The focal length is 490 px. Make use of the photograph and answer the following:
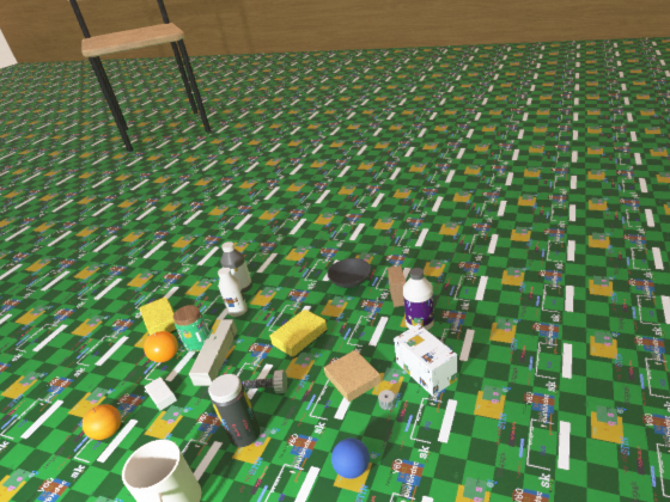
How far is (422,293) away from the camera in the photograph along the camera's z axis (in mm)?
1067

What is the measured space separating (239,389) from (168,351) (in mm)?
344

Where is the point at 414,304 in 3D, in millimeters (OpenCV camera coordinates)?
(180, 121, 1080)

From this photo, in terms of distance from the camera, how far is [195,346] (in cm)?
116.9

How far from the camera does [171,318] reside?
4.082ft

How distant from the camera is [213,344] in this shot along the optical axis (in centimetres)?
114.1

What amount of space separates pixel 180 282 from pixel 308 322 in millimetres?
487

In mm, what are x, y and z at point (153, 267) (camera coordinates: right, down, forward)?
(-551, 53, 1543)

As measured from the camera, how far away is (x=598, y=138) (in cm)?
186.1

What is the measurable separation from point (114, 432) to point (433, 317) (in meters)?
0.718

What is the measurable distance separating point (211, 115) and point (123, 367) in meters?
1.929

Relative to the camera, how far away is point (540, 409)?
894mm

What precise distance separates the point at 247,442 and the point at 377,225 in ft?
2.720

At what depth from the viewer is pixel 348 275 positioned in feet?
4.414

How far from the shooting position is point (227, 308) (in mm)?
1271

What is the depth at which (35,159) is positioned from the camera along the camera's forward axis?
257.1cm

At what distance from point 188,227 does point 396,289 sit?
0.867 meters

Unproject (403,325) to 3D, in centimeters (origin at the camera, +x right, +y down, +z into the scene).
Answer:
(16.5, 18.0, 114.8)
